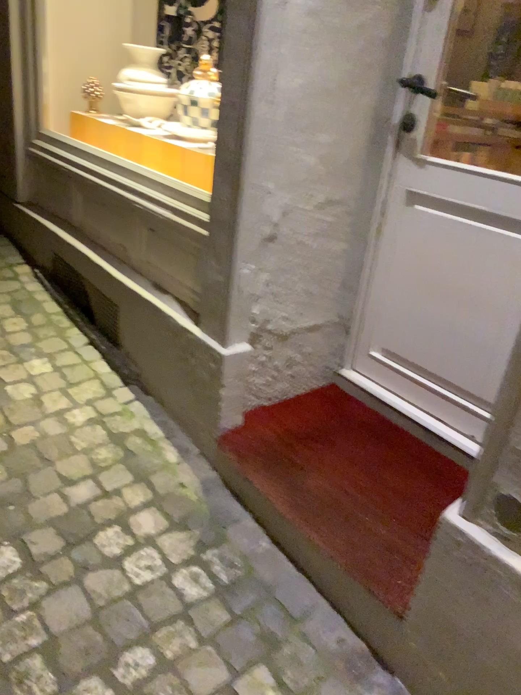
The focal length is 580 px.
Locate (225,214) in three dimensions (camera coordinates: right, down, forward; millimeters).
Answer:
(-90, -330, 1521)

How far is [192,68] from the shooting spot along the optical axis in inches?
112

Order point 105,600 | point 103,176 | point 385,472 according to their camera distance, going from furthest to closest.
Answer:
point 103,176 → point 385,472 → point 105,600

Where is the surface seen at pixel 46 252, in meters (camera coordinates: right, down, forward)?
(-0.96, -0.39, 2.61)

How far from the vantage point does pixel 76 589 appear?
1.35m

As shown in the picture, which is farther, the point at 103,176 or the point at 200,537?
the point at 103,176

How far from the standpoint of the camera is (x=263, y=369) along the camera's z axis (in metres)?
1.80

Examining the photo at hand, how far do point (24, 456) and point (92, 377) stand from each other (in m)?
0.41

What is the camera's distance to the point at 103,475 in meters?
1.66

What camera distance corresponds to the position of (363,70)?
61.2 inches

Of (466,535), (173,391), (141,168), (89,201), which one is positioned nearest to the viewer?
(466,535)

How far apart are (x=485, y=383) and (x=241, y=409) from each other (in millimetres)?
718

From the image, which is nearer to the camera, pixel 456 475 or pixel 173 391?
pixel 456 475

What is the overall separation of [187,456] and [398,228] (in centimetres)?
95

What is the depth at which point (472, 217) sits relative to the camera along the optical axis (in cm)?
159

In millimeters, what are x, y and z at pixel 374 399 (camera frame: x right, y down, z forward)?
(384, 197, 1929)

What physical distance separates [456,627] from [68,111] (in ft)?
8.47

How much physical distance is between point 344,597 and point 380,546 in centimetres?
14

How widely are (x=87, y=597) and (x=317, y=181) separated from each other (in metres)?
1.21

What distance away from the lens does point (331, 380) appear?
2.03 meters

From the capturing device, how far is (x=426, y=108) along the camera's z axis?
65.0 inches

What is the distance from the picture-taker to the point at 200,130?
203cm

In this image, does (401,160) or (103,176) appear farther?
(103,176)
